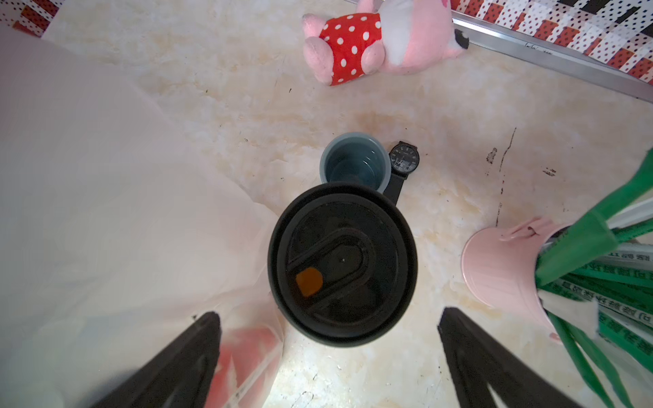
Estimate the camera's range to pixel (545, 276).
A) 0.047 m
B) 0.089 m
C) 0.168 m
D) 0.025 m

C

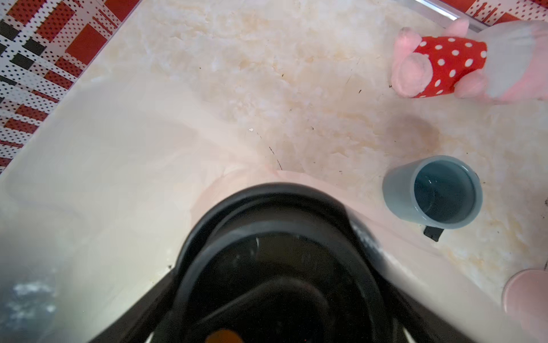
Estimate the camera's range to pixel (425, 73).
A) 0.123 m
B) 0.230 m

B

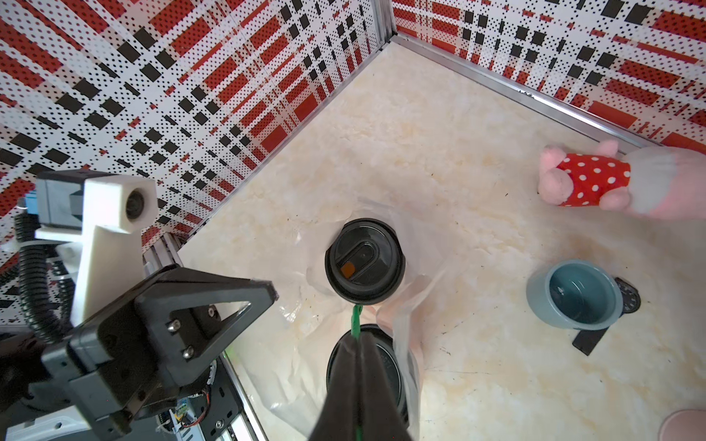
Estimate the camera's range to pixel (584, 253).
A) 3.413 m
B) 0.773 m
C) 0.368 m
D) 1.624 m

C

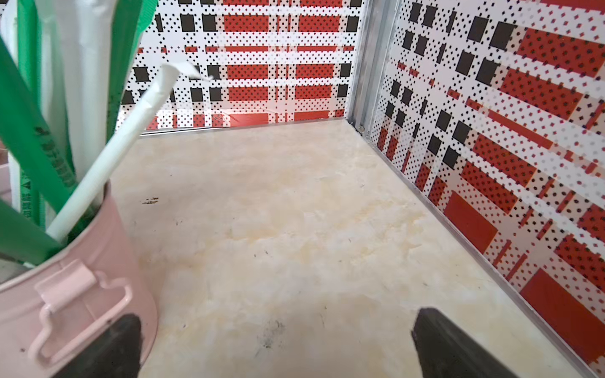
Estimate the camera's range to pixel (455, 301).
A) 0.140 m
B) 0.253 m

B

